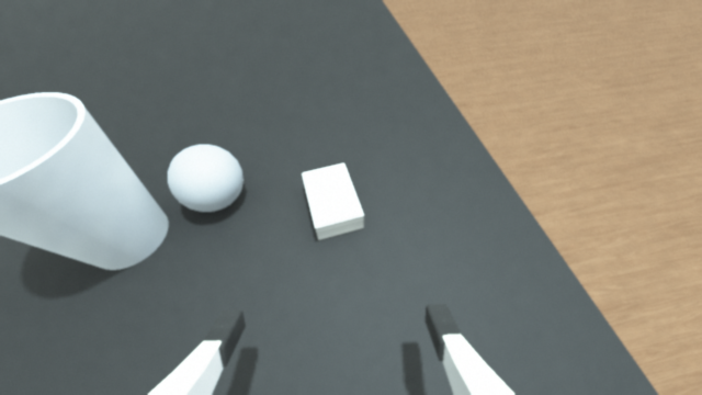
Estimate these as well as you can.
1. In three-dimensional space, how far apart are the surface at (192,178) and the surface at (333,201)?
0.108 m
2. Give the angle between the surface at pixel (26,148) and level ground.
83°
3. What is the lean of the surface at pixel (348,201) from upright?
90°
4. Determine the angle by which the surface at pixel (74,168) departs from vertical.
7°
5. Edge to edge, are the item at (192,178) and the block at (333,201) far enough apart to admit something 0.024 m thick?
yes
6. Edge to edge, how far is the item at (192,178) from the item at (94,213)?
0.016 m
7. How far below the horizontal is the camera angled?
53°
